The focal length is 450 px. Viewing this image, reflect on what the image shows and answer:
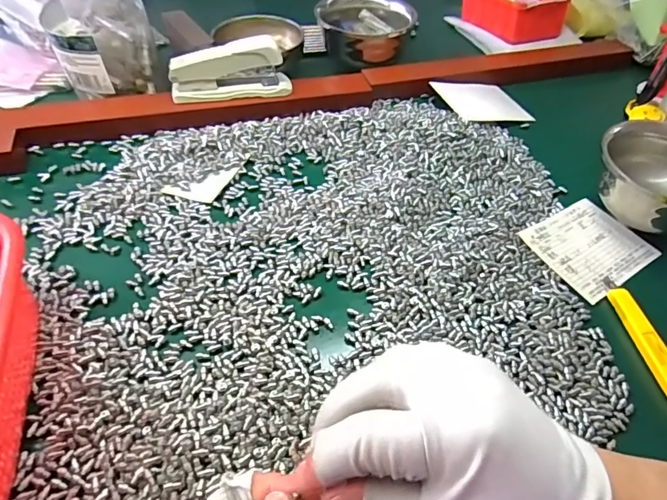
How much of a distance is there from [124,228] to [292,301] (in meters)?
0.172

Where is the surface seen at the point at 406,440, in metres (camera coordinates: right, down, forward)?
(0.027, 0.070, 0.158)

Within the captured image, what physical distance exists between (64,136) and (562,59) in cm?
65.1

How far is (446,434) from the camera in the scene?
0.156 m

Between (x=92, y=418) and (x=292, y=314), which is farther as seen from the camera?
(x=292, y=314)

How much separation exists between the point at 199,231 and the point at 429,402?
301mm

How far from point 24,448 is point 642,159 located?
1.772 feet

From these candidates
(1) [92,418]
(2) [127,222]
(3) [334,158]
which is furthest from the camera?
(3) [334,158]

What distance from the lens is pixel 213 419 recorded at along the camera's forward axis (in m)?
0.289

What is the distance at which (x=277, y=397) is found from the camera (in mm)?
298

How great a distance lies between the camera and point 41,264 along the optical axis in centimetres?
39.7

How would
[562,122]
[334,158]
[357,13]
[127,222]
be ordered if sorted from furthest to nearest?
[562,122] → [357,13] → [334,158] → [127,222]

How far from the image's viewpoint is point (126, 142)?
509mm

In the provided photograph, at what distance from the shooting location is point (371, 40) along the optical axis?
58.0 cm

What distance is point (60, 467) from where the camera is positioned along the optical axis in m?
0.280

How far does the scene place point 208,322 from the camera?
34.9 cm

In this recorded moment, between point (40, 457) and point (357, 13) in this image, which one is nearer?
point (40, 457)

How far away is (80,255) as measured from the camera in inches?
15.91

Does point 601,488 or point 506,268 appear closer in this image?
point 601,488

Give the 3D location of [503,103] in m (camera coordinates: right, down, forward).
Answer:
(0.216, -0.184, 0.562)

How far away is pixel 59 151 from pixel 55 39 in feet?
0.368

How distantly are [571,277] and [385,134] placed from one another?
24.3 cm

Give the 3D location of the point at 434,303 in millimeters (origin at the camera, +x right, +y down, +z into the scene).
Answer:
(81, 43, 351)
